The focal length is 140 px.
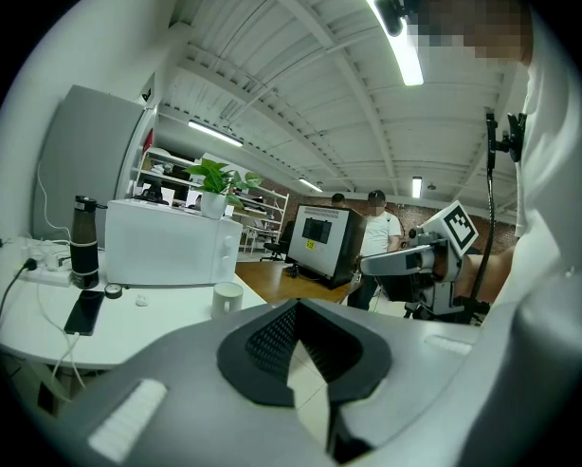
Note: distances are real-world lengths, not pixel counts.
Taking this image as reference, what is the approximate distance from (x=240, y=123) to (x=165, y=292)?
349.3cm

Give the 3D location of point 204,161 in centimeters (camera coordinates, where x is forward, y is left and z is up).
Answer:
(39.4, 28.1, 23.1)

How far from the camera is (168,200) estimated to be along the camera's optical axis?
210.5cm

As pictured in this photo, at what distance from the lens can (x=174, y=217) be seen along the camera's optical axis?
36.7 cm

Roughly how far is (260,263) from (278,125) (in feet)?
8.35

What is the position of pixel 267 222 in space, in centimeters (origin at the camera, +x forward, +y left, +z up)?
(403.4, 66.2, 31.1)

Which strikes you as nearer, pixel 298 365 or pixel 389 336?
pixel 389 336

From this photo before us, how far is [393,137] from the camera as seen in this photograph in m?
1.92

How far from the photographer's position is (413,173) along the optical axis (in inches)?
107.34

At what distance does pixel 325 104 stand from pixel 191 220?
251.6cm

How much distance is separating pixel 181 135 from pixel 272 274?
4.26m

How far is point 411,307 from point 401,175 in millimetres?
3709

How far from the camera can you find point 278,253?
3.48m

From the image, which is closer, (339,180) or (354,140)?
(354,140)

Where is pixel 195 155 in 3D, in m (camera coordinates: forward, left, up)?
(3.524, 2.861, 2.343)

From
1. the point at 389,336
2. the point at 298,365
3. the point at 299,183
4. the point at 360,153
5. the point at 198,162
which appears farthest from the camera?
the point at 299,183

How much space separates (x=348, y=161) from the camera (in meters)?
3.33

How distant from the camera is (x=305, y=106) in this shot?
73.90 inches

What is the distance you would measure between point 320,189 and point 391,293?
480.5 cm

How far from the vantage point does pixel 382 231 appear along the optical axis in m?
1.26

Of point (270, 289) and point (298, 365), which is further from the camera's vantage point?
point (298, 365)

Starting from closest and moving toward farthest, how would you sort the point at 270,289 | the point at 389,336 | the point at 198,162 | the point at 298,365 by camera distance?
the point at 389,336 → the point at 270,289 → the point at 298,365 → the point at 198,162

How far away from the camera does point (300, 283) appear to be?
0.81 m
